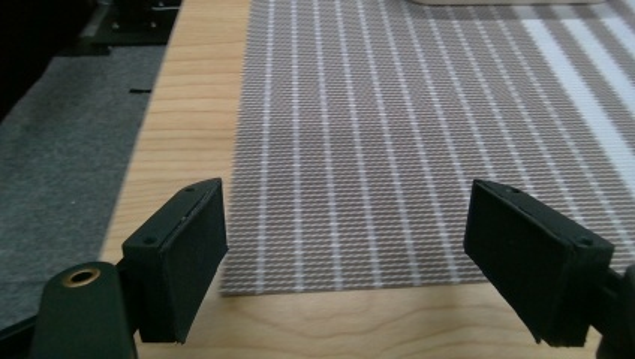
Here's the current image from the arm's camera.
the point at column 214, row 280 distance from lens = 107 mm.
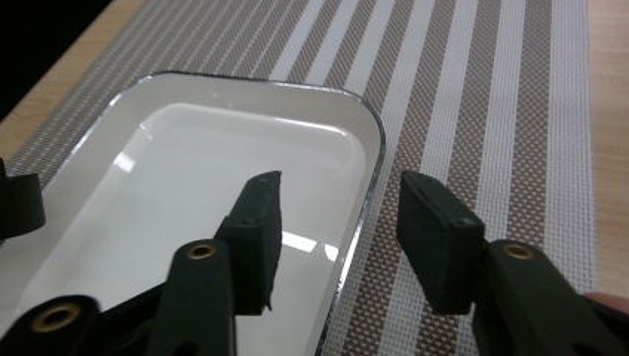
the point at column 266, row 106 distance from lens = 166 mm.
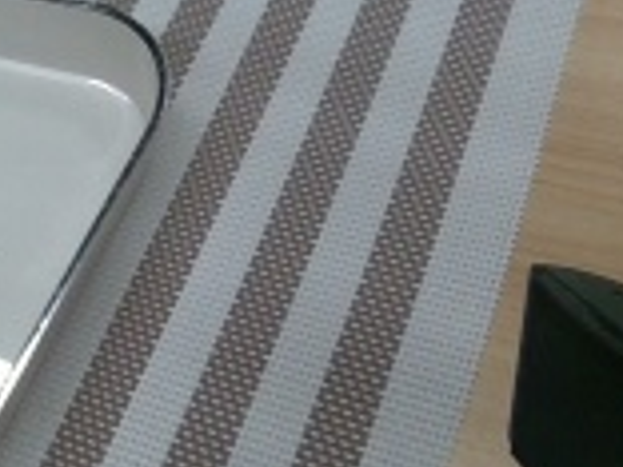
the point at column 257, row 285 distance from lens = 177 mm.
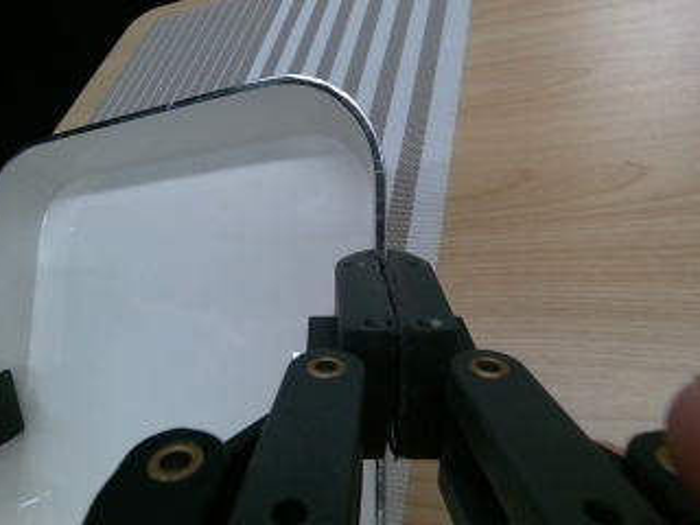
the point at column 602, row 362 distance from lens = 156 mm.
